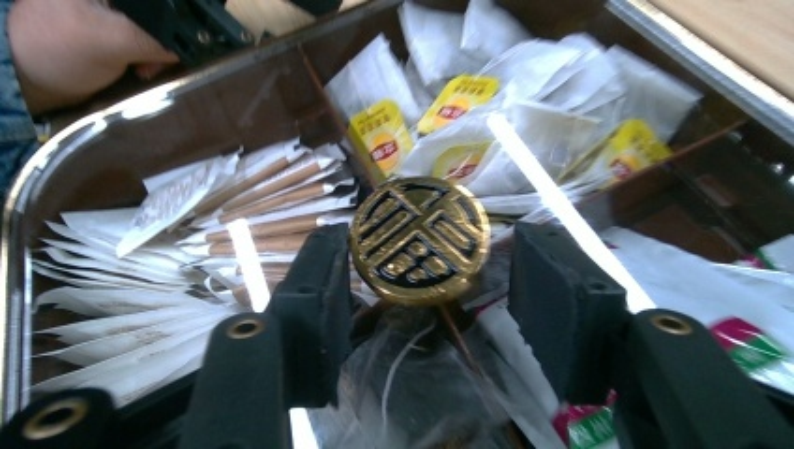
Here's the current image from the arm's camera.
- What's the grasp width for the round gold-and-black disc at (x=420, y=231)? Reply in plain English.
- The physical width of the round gold-and-black disc at (x=420, y=231) comes out to 3.0 cm.
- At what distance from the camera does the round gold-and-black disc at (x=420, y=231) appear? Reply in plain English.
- The distance from the camera to the round gold-and-black disc at (x=420, y=231) comes out to 8.9 cm.
